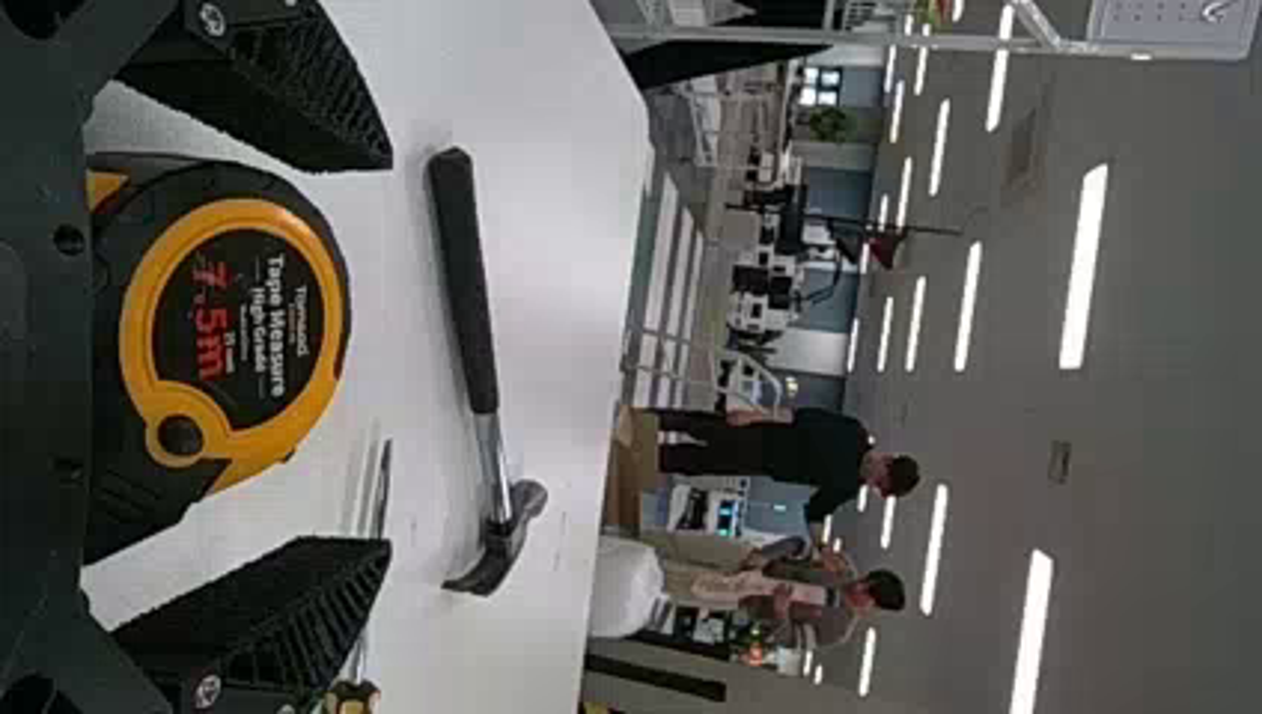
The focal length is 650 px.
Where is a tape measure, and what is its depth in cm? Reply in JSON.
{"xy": [221, 266], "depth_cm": 13.8}
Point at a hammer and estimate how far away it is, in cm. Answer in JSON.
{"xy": [519, 498], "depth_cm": 41.7}
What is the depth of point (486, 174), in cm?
34.0
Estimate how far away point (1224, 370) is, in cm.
266.7
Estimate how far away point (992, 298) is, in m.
5.699
